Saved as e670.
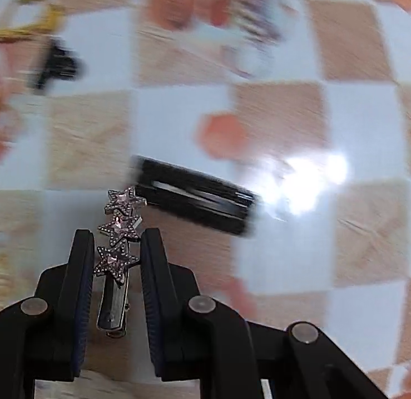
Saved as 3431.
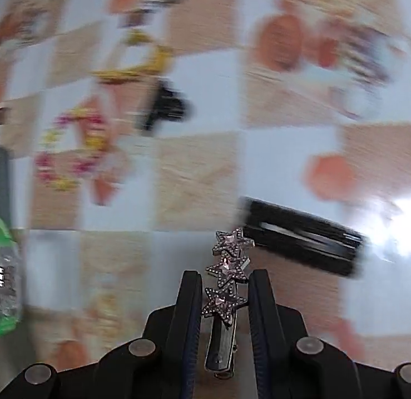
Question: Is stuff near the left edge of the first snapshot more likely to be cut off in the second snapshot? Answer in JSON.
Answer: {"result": "no"}

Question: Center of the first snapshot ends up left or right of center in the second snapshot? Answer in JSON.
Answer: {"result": "right"}

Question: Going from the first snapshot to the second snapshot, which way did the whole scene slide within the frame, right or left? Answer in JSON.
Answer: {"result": "right"}

